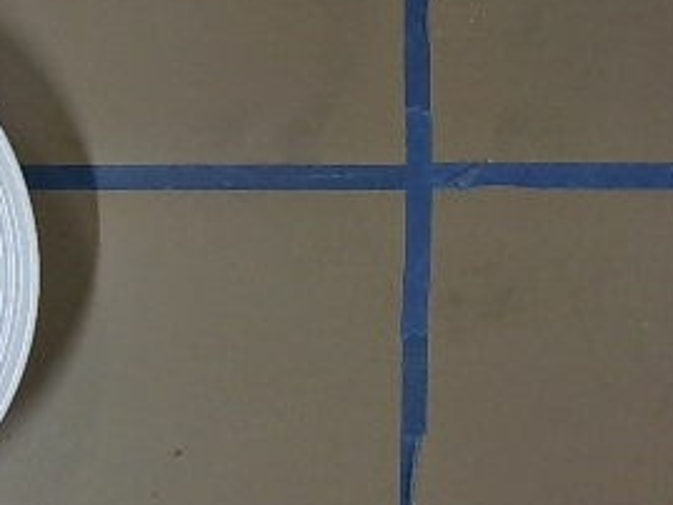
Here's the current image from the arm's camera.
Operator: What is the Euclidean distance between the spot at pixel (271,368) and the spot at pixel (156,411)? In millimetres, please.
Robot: About 48 mm
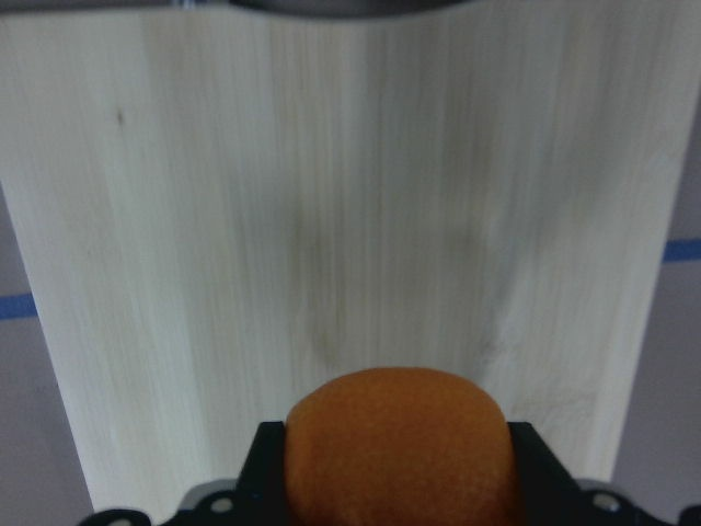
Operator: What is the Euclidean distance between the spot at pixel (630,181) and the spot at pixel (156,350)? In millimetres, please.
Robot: About 226 mm
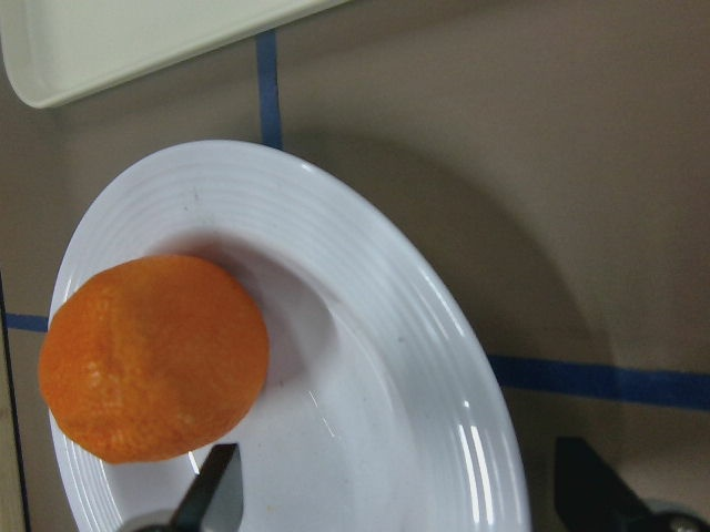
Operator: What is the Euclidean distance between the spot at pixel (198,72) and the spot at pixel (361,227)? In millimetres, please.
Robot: About 120 mm
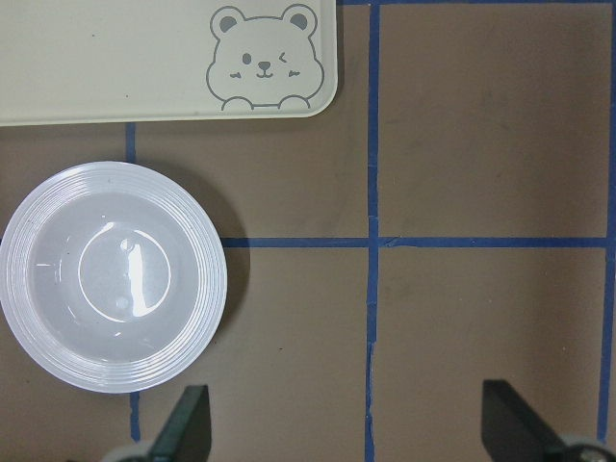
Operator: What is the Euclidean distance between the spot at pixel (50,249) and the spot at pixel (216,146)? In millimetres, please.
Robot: About 190 mm
